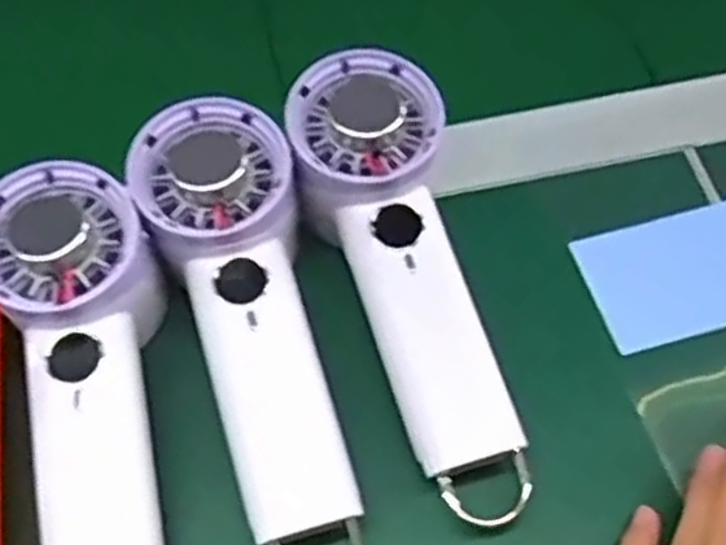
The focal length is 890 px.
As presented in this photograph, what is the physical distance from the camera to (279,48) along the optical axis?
63.4cm

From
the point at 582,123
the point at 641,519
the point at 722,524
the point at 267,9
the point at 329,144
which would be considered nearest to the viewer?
the point at 722,524

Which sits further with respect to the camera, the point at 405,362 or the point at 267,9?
the point at 267,9

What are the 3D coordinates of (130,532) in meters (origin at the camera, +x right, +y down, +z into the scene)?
(-0.083, 0.093, 0.309)

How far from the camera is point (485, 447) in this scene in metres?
0.327

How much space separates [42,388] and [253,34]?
384mm

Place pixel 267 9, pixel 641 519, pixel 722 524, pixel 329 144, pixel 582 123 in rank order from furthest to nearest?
pixel 267 9
pixel 582 123
pixel 329 144
pixel 641 519
pixel 722 524

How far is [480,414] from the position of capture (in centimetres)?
33.2

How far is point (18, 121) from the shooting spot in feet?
2.492

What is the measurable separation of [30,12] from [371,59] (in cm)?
42.6

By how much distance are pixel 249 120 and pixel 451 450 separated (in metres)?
0.155

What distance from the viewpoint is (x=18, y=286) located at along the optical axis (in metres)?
0.333

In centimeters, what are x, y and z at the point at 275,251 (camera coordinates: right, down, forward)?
(-3.5, -0.8, 35.7)

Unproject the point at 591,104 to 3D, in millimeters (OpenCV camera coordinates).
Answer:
(111, -80, 438)

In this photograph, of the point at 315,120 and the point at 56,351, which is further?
the point at 315,120

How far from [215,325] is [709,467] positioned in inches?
7.48

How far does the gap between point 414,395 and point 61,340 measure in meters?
0.134

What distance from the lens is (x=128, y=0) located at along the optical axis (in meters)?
0.679

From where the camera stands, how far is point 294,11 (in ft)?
1.996

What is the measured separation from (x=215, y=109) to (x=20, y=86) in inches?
17.45

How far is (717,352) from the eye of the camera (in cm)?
37.0

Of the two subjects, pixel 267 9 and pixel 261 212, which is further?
pixel 267 9

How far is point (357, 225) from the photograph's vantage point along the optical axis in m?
0.360
